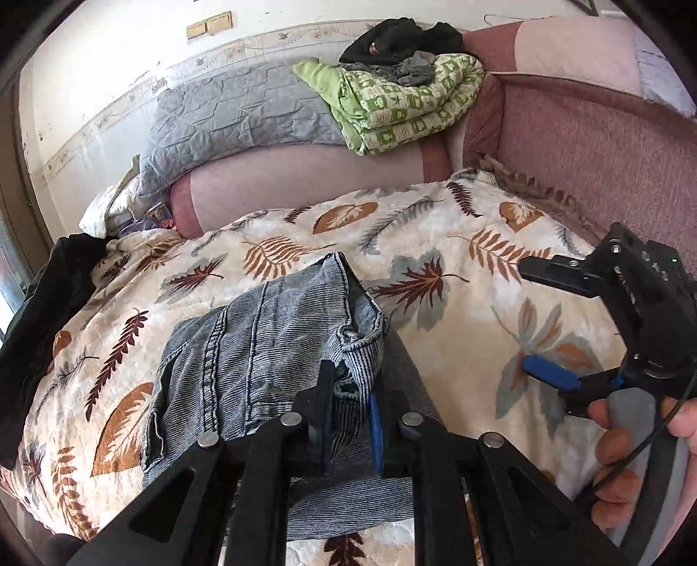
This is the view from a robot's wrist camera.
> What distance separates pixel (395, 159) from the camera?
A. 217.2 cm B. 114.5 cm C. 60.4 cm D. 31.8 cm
C
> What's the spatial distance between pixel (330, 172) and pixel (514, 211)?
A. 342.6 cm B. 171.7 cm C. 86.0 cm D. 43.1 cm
D
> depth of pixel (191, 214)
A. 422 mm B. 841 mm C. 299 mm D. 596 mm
D
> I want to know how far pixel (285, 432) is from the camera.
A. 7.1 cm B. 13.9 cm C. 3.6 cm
A
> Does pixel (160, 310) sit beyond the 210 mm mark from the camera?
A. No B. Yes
B
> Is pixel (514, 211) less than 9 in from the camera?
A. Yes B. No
B
